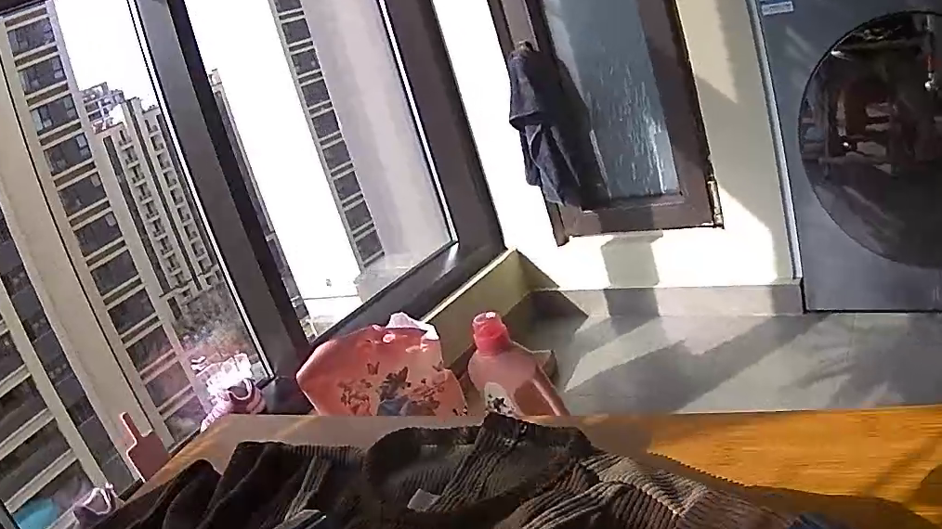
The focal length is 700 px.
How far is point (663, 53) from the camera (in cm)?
140.3
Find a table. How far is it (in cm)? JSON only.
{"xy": [829, 469], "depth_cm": 32.4}
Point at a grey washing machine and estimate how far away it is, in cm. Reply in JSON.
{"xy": [912, 125], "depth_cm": 115.9}
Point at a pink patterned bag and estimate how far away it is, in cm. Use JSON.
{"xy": [383, 376], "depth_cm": 115.4}
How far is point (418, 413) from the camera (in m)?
1.238
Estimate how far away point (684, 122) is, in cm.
147.0
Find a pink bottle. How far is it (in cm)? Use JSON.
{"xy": [503, 367], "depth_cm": 117.6}
